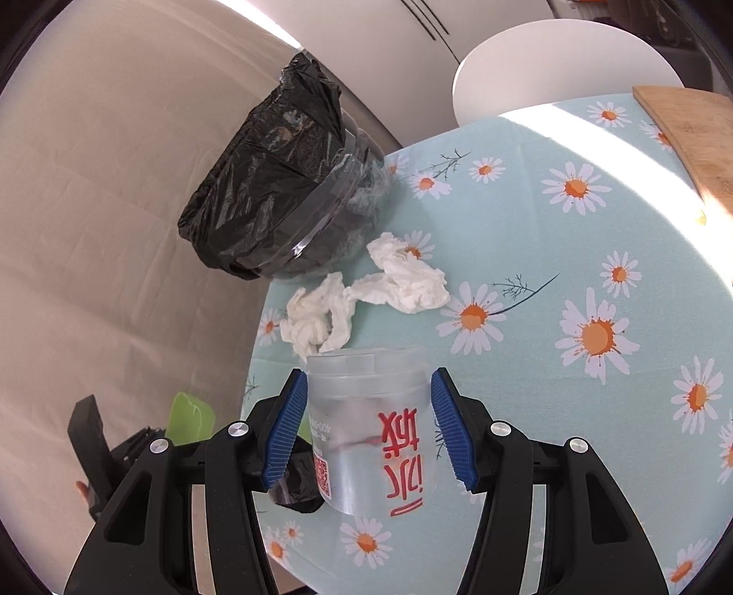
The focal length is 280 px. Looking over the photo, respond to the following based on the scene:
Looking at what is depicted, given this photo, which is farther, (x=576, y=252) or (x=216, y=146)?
(x=216, y=146)

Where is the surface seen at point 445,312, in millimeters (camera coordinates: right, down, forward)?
(68, 13, 237)

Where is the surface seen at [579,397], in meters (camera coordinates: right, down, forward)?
(0.144, 0.066, 0.142)

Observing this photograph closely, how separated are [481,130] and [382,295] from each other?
0.243 metres

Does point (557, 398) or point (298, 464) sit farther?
point (298, 464)

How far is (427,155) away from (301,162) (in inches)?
7.30

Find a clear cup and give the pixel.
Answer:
[371, 422]

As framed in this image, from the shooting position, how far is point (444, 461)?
0.612 feet

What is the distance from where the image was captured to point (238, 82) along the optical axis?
2.033 feet

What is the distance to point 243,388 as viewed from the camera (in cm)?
59.9

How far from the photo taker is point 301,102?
195 mm

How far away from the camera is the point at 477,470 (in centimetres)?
6.4

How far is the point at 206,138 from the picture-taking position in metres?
0.560

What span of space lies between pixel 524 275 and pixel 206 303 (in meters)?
0.598

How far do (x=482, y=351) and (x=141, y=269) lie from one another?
60.9 centimetres

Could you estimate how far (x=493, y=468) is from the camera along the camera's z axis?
0.064 m

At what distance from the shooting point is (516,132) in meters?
0.249

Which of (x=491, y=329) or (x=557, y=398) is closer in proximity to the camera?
(x=557, y=398)
